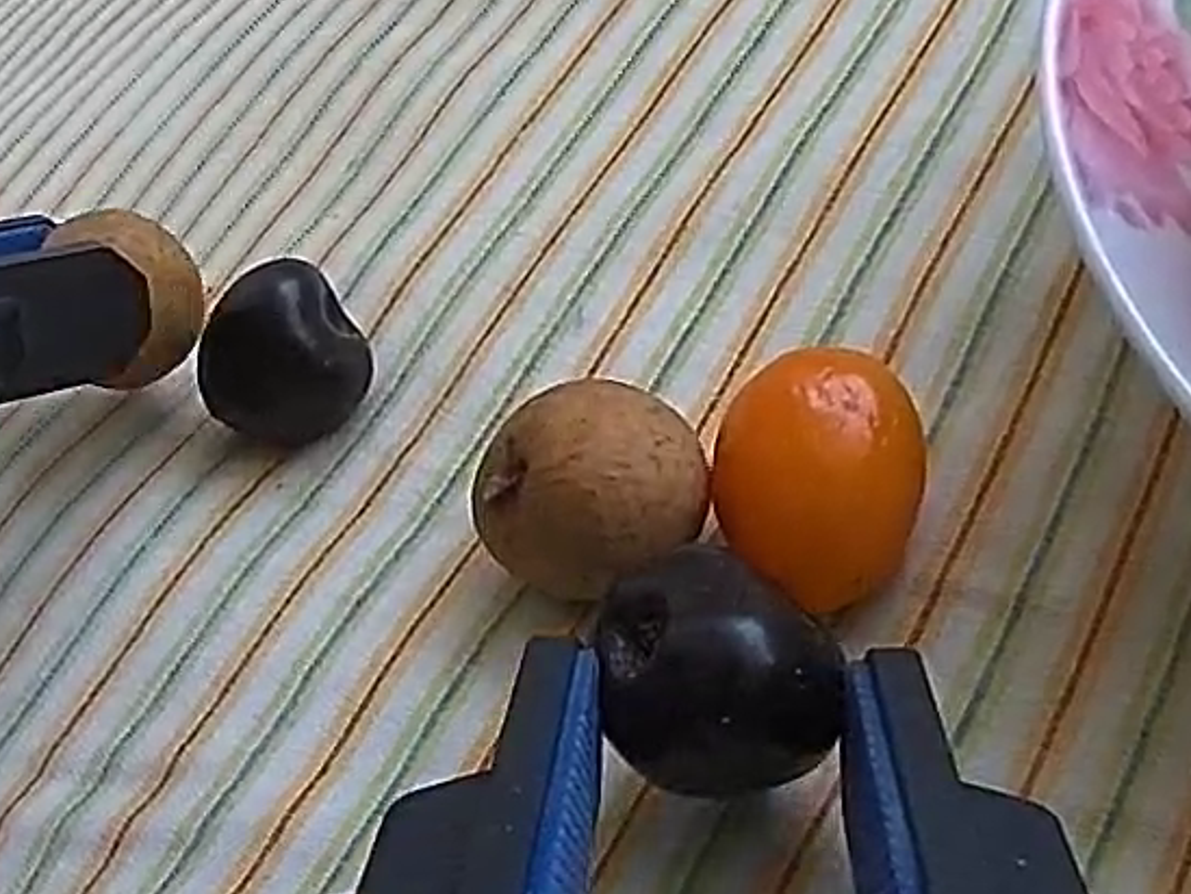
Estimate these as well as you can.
Question: Do you think the dark plum-like fruit at x=719, y=704 or the flowered white bowl is closer to the camera?
[1] the dark plum-like fruit [2] the flowered white bowl
Answer: 1

Question: would the dark plum-like fruit at x=719, y=704 be more than 2 inches across
[1] Yes [2] No
Answer: 2

Question: What's the depth to the small orange fruit at x=821, y=480?
[1] 9.5 inches [2] 5.5 inches
Answer: 2

